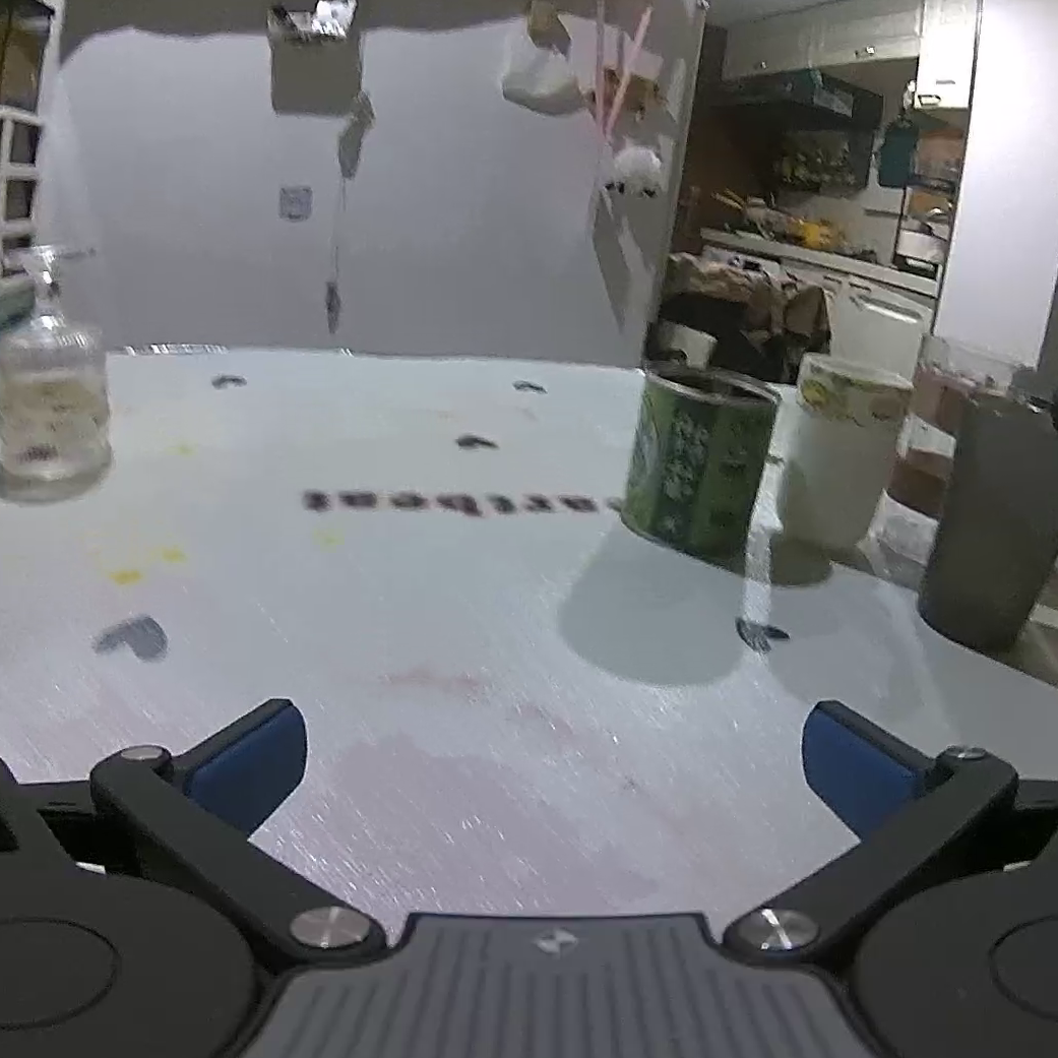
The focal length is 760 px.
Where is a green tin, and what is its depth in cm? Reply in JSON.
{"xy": [705, 424], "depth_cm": 35.6}
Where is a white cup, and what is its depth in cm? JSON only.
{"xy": [852, 406], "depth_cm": 36.6}
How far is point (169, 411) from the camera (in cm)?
47.4
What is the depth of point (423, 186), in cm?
115.3
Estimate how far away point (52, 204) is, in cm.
97.4
